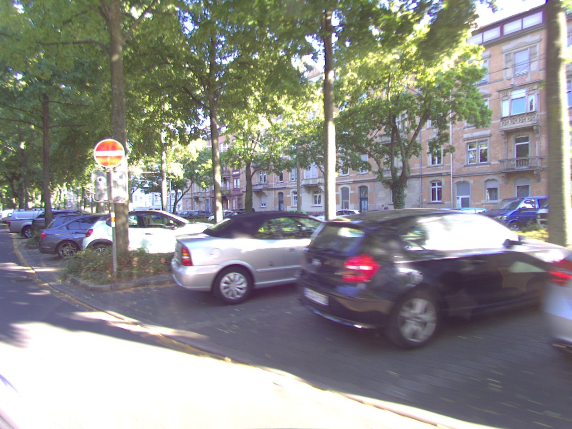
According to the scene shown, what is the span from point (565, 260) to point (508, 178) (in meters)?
32.8

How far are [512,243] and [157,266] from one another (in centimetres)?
651

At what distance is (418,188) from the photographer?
37.3 metres

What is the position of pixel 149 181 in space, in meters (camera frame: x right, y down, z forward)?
(-22.75, -5.31, 59.72)

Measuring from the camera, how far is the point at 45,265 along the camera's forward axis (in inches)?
445

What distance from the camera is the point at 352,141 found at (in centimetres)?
2872

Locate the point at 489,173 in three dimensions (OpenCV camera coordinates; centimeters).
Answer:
(1834, -360, 3207)

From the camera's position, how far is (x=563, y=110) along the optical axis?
6775 mm

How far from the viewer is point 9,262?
12.4 meters

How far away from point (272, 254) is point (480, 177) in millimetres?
32801

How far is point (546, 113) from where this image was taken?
6.95 meters

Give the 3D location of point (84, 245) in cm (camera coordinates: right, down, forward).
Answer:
(-548, 82, 974)

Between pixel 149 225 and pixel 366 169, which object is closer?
pixel 149 225

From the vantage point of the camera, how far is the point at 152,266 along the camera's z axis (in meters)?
7.62

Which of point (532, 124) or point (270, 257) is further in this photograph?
point (532, 124)

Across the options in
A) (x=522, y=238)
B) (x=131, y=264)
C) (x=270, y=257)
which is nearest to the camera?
(x=522, y=238)

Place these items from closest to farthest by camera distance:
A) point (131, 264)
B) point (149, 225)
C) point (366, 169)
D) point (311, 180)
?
point (131, 264) → point (149, 225) → point (366, 169) → point (311, 180)

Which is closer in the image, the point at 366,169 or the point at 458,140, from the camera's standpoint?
the point at 366,169

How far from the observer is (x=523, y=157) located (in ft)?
113

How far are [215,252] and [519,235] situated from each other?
13.4ft

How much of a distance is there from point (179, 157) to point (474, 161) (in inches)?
1423

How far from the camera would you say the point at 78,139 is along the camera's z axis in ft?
71.4

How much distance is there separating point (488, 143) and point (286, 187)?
93.5ft
